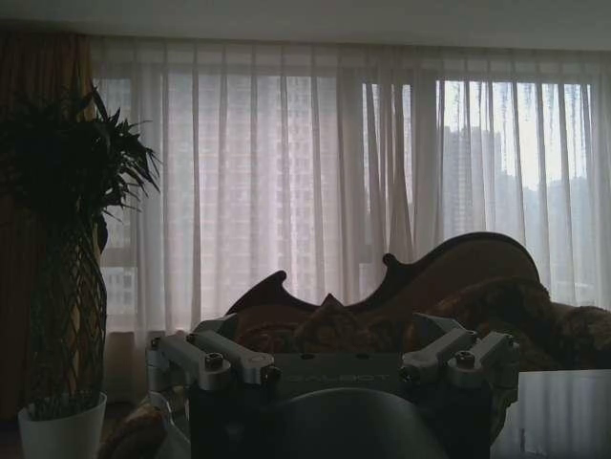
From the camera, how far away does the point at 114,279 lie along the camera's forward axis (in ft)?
7.84

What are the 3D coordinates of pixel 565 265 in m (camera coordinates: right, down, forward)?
(1.804, 0.230, 2.579)

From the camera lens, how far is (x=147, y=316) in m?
2.37

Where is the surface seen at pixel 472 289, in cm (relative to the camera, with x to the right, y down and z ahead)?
(75.6, 25.9, 170.0)

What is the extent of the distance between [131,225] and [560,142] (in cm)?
298.8

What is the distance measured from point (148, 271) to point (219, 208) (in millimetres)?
598

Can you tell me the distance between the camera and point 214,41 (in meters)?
2.41

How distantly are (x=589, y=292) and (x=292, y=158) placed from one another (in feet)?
7.44

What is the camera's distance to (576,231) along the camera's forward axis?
260.2 centimetres

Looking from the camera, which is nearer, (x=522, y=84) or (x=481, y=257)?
(x=481, y=257)

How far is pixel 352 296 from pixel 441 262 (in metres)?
0.73

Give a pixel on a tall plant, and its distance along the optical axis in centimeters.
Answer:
(67, 288), 163.1 centimeters

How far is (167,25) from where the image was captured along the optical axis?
216.1 cm

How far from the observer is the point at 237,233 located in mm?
2432

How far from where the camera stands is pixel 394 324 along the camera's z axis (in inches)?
67.49

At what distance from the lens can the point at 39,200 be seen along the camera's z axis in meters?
1.60

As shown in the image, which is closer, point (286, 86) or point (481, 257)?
point (481, 257)

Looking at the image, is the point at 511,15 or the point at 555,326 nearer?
the point at 555,326
